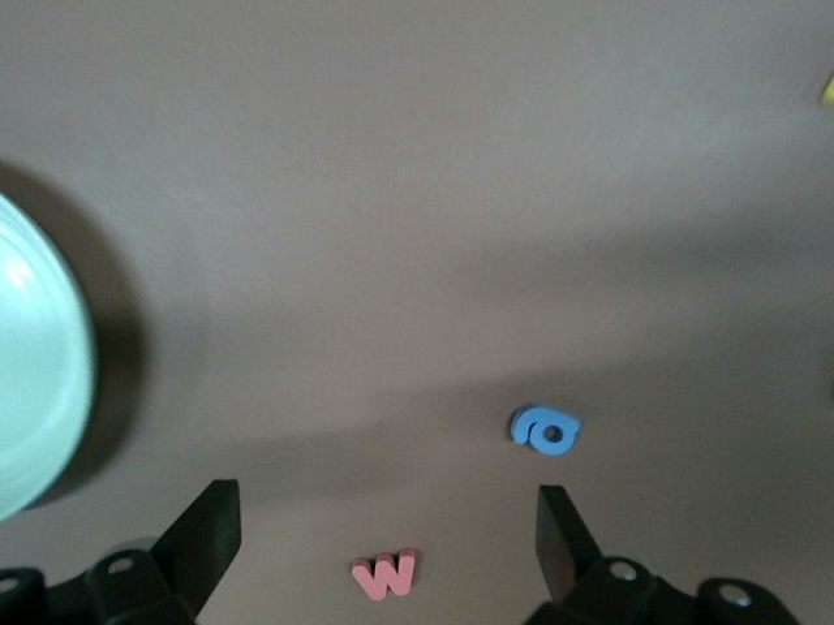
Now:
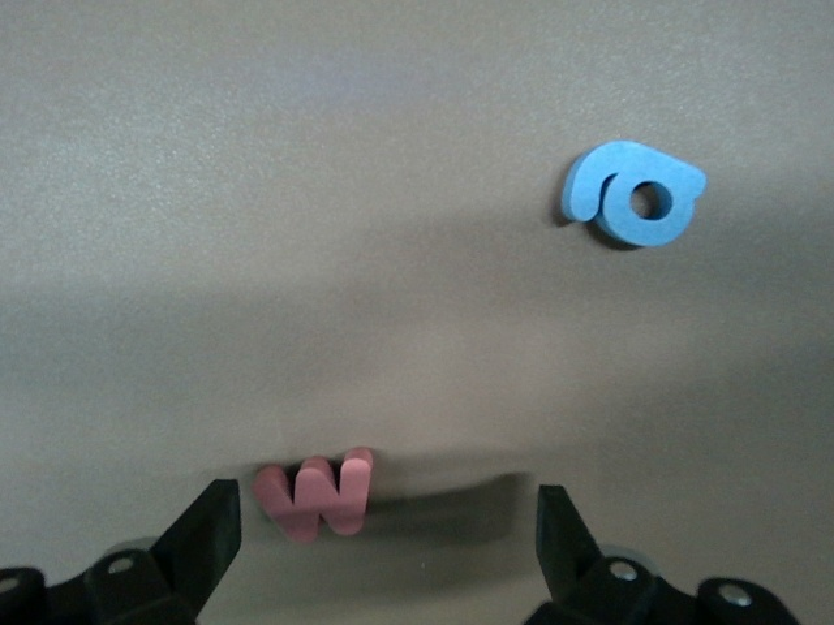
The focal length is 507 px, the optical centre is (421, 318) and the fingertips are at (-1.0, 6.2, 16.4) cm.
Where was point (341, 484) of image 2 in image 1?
[398, 568]
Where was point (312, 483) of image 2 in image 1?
[383, 568]
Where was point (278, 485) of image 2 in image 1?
[365, 569]
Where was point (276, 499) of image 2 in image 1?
[365, 577]
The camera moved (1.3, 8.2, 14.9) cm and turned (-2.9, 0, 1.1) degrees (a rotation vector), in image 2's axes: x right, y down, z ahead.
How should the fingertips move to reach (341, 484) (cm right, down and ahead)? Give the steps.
In image 1: (398, 568)
Lens distortion: small
With the camera's turn undone = (398, 568) rotated by (2.9, 0, -1.1) degrees = (403, 537)
Shift in x = 403 - 341 = 62 px
Pixels from centre = 403 - 421 = -18 px
Depth = (focal length * move right - pixels from centre * move ahead) / shift = (507 * 1.3 - (-18) * 14.9) / 62 = (659.1 - (-268.2)) / 62 = 927.3 / 62 = 15.0 cm
Right of the camera = (x - centre x) * depth / focal length = (341 - 421) * 15.0 / 507 = -2.4 cm
Down from the camera = (y - centre y) * depth / focal length = (484 - 318) * 15.0 / 507 = 4.9 cm
Offset = (right, down, depth) - fingertips = (-2.4, 4.9, 15.0) - (-1.0, 6.2, 16.4) = (-1.4, -1.3, -1.4) cm
Between the fingers? maybe
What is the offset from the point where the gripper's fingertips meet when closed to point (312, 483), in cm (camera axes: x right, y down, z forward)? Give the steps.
In image 1: (383, 568)
Lens distortion: small
With the camera's turn undone = (383, 568) rotated by (2.9, 0, -1.1) degrees = (388, 538)
Shift in x = 388 - 312 = 76 px
Pixels from centre = 388 - 421 = -33 px
Depth = (focal length * move right - pixels from centre * move ahead) / shift = (507 * 1.3 - (-33) * 14.9) / 76 = (659.1 - (-491.7)) / 76 = 1150.8 / 76 = 15.1 cm
Right of the camera = (x - centre x) * depth / focal length = (312 - 421) * 15.1 / 507 = -3.2 cm
Down from the camera = (y - centre y) * depth / focal length = (483 - 318) * 15.1 / 507 = 4.9 cm
Offset = (right, down, depth) - fingertips = (-3.2, 4.9, 15.1) - (-1.0, 6.2, 16.4) = (-2.2, -1.3, -1.3) cm
Between the fingers? maybe
